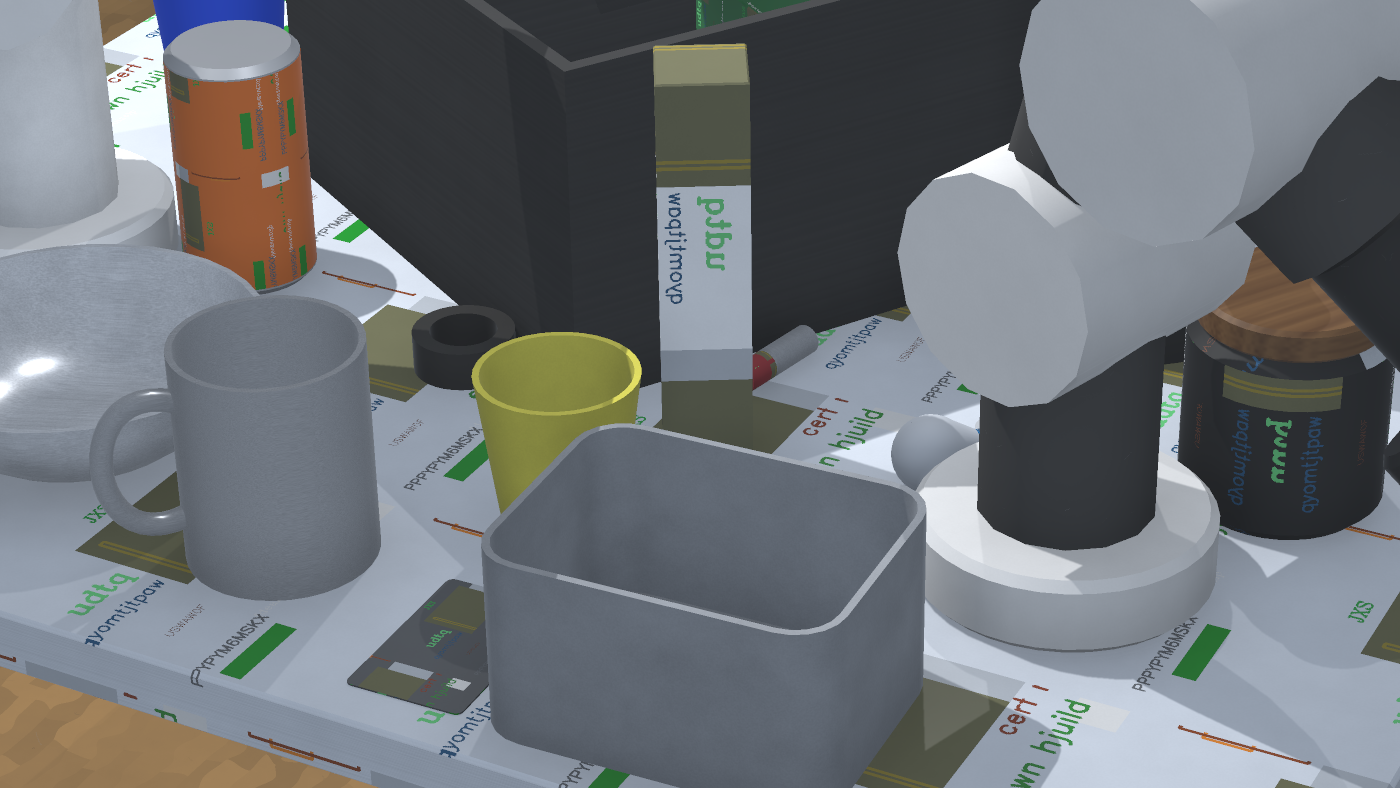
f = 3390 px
Question: In terms of distance to the camera, which is greater: the card at (434, 653) or the can at (242, 150)? Answer in a sentence.
Answer: Between the can at (242, 150) and the card at (434, 653), the one that lies farther from the camera is the can.

Question: camera to the box at (704, 240) distance pls
[feet] Answer in a sentence.
Answer: Looking through the camera, the box at (704, 240) is about 4.8 feet away.

Question: Find out if the bin at (695, 663) is farther than 2 feet from the camera
Answer: Yes.

Question: quick q: the point at (993, 592) under 8 feet from the cam?
Answer: Yes.

Question: Please give distance of the box at (704, 240) from the bin at (695, 663). [feet] Answer in a sentence.
Answer: The Euclidean distance from the box at (704, 240) to the bin at (695, 663) measures 0.8 feet.

Question: What depth does the camera see the point at (184, 525) at? [feet] Answer in a sentence.
Answer: Looking through the camera, the point at (184, 525) is about 4.7 feet away.

Question: How far does the point at (891, 231) lie from the point of view of this shot? [feet] Answer in a sentence.
Answer: Measured from the camera, the point at (891, 231) is 5.3 feet away.

